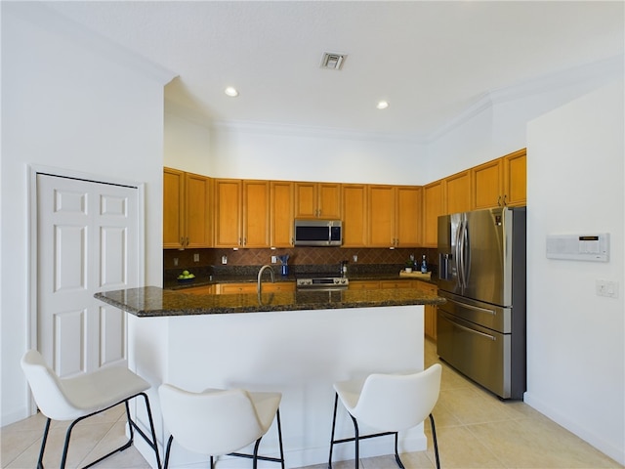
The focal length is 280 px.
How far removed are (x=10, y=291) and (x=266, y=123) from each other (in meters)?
3.33

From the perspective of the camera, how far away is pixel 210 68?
9.21ft

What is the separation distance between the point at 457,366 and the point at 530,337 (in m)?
0.82

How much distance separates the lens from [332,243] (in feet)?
13.9

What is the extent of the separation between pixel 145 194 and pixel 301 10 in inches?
85.2

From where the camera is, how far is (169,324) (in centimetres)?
157

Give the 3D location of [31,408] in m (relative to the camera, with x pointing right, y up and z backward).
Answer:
(-2.17, -1.35, -2.17)

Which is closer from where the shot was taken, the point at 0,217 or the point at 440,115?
the point at 0,217

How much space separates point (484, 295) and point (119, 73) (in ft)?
13.1

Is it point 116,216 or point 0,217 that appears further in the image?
point 116,216

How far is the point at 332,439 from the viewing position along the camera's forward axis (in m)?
1.60

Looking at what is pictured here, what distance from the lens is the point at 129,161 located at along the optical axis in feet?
8.91

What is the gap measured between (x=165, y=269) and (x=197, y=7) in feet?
9.61

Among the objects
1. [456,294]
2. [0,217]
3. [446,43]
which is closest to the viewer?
[0,217]

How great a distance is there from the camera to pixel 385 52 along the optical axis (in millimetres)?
2531

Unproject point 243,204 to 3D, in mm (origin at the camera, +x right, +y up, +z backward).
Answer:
(-1008, 436, -4117)

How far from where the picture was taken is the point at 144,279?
111 inches

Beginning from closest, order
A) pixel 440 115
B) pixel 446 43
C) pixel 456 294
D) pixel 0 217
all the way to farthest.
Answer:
pixel 0 217
pixel 446 43
pixel 456 294
pixel 440 115

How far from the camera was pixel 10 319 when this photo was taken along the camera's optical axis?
2061 millimetres

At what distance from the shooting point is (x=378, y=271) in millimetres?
4703

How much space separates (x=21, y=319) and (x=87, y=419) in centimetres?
91

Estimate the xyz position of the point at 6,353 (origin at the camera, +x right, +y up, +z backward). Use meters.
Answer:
(-2.23, -0.87, -2.05)

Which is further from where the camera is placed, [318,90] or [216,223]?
[216,223]
